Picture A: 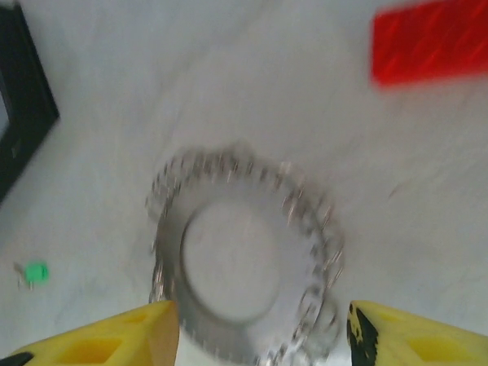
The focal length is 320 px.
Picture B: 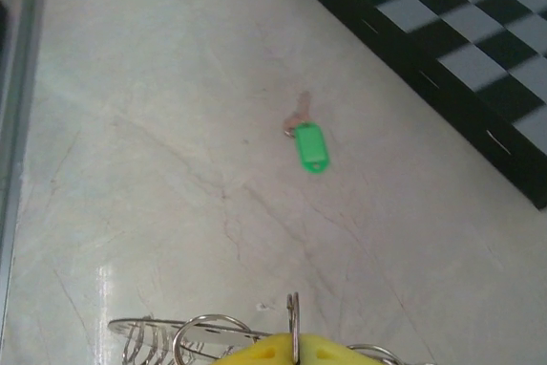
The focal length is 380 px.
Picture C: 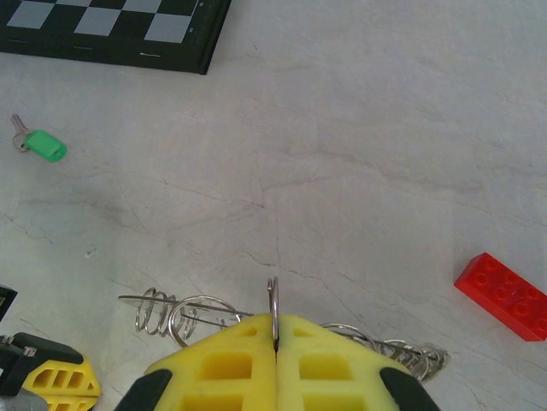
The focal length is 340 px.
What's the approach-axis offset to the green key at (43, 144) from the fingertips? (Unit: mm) 263
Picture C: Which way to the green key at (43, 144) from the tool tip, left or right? left
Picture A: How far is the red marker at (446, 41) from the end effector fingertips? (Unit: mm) 131
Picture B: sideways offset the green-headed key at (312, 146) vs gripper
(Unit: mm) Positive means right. 16
